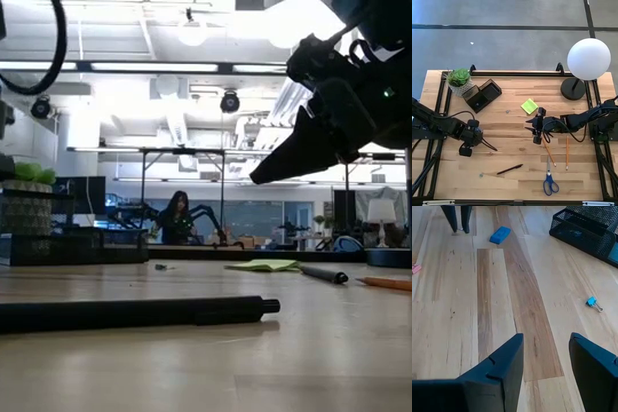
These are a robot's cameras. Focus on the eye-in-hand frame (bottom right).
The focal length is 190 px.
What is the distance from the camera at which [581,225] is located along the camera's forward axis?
357mm

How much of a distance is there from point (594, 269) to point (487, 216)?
0.806ft

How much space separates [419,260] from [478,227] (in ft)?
0.431

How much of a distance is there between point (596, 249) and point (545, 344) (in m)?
0.221

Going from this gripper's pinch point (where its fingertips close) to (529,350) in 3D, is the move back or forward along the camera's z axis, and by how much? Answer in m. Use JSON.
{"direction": "forward", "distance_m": 0.102}

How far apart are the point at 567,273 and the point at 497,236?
0.467 feet

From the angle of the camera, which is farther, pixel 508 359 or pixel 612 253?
pixel 612 253

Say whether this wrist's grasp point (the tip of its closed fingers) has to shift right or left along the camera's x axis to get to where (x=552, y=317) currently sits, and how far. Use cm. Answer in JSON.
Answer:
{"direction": "right", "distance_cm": 2.8}

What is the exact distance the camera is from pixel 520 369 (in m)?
0.092

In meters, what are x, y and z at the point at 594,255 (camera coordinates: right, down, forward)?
(0.147, -0.099, 0.333)

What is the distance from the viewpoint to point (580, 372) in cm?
8.7

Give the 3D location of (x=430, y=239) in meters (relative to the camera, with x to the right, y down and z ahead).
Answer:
(-0.141, -0.117, 0.329)

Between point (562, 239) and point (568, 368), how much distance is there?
258mm

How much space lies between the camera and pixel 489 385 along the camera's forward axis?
0.046 m

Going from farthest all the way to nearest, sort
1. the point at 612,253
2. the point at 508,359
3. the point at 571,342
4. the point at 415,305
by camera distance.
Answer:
the point at 612,253 → the point at 415,305 → the point at 571,342 → the point at 508,359

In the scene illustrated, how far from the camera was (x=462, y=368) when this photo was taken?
0.634 feet

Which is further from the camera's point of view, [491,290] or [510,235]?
[510,235]

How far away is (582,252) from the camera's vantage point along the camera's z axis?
340 mm

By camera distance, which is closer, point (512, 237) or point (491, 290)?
point (491, 290)

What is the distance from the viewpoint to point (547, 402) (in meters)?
0.176

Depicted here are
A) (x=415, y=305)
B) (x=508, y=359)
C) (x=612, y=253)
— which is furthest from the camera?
(x=612, y=253)

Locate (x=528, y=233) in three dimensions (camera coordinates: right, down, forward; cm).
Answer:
(2.7, -14.9, 36.7)

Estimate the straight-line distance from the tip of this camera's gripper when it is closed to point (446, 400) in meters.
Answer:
0.078

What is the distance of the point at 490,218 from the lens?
15.41 inches

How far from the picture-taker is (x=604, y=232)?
0.304 m

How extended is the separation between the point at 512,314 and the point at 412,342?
4.48 inches

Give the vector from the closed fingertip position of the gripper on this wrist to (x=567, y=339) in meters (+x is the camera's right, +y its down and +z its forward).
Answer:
(0.043, 0.018, 0.113)
